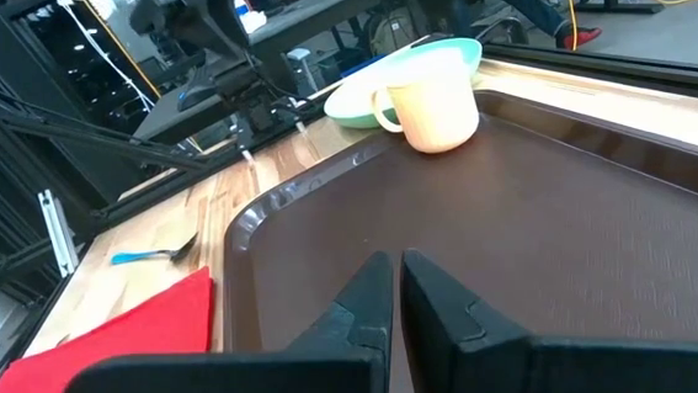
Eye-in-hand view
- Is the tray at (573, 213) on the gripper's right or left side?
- Right.
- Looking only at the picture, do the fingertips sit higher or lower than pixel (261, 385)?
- Higher.
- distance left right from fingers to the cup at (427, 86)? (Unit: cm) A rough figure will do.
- Right 6 cm.
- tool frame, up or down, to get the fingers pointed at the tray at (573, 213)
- Down.
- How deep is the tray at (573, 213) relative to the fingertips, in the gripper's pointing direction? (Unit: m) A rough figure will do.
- 0.18 m.
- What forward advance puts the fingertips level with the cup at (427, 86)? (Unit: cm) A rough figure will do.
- 32 cm.
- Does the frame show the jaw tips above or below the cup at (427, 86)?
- Below.
